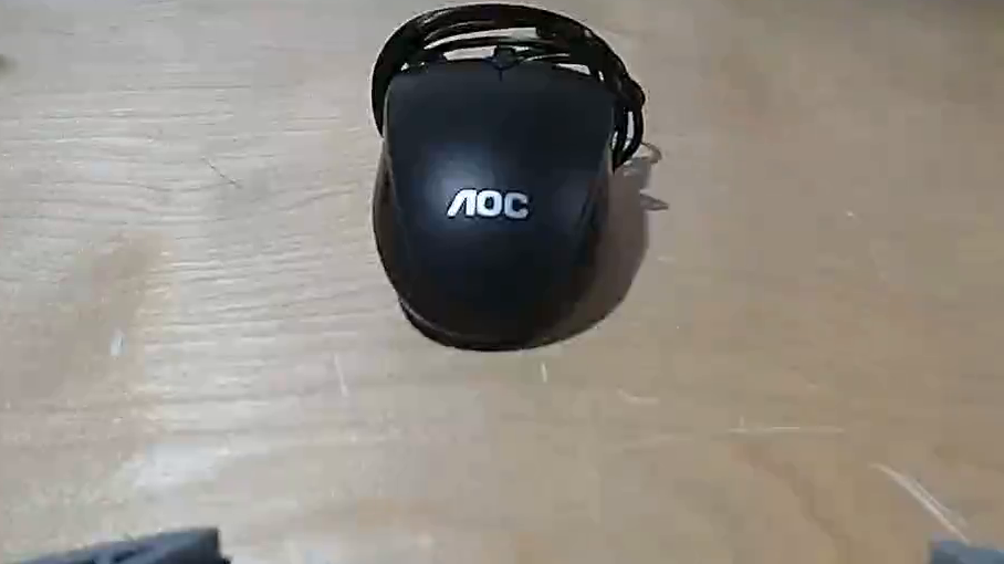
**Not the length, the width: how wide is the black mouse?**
Around 5.3 cm

